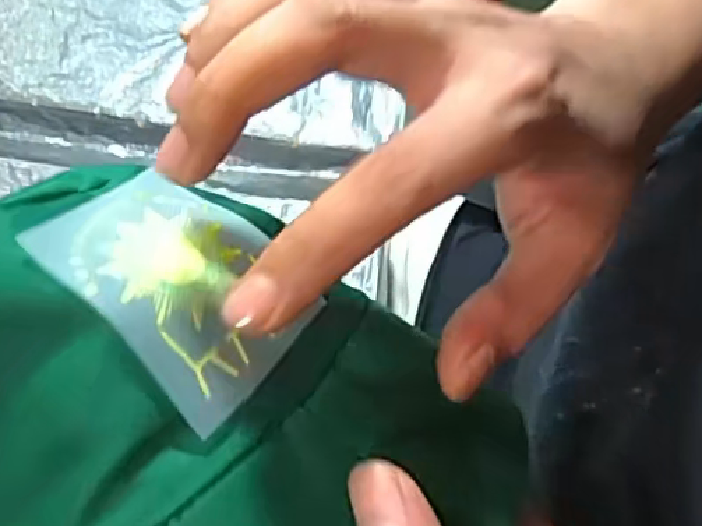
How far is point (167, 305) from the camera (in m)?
0.198
